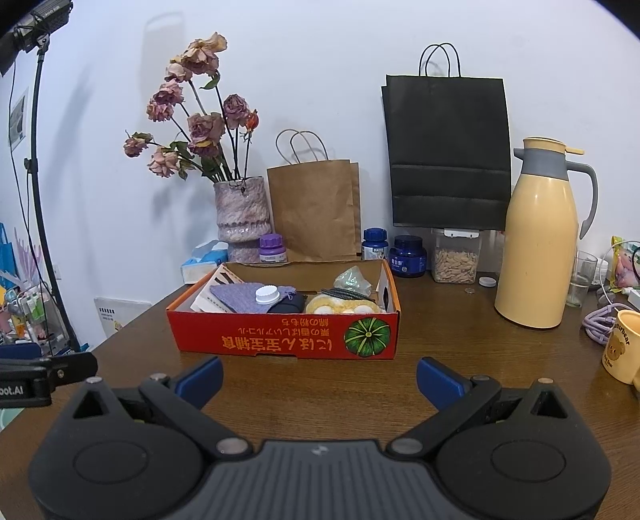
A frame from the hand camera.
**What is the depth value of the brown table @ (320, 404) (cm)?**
Around 30.8 cm

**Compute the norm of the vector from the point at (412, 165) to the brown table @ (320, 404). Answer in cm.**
Around 46.7 cm

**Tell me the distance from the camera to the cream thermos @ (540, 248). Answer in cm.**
Around 36.2 cm

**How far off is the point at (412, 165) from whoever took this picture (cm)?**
Around 53.0 cm

